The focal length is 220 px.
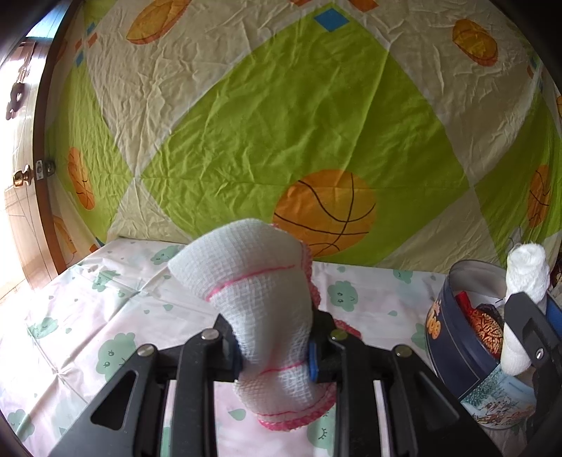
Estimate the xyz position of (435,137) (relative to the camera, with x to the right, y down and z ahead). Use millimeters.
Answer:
(222, -141, 208)

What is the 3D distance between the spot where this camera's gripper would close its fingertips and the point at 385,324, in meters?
0.176

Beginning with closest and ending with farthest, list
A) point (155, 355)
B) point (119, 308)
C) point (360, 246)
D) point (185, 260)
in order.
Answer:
point (155, 355) → point (185, 260) → point (119, 308) → point (360, 246)

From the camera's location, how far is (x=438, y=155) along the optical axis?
22.0cm

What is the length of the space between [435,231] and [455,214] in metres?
0.051

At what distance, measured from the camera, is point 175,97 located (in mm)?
240

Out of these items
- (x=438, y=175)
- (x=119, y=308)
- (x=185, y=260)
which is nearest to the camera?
(x=185, y=260)

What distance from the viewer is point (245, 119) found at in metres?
0.244

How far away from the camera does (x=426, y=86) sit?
0.587 ft

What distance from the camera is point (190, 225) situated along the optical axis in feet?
1.109

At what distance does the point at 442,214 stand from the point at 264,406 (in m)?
0.361

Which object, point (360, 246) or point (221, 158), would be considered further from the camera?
point (360, 246)

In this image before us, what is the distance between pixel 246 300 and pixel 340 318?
0.194m

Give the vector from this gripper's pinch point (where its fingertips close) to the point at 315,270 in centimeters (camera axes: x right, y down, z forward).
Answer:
(6.5, 1.2, 20.2)

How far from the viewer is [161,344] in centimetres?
18.2

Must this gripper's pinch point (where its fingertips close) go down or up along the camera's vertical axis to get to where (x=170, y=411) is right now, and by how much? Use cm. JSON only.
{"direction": "down", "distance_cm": 10.4}

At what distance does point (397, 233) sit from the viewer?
30.1cm

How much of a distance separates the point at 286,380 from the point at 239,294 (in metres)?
0.041

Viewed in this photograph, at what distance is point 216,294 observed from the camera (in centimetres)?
8.2

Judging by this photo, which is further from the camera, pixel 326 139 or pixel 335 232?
pixel 335 232

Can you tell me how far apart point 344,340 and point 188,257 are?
0.243 ft

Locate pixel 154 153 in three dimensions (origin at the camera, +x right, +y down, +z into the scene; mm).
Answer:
(-191, -138, 283)

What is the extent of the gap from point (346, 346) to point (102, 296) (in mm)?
321

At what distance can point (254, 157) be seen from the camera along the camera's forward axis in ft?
0.872

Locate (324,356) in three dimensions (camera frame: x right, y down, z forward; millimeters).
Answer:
(20, 45, 74)

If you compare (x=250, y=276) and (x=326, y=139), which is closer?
(x=250, y=276)

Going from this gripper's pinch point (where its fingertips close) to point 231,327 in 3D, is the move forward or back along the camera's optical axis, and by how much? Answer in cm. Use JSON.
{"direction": "back", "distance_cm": 4.9}
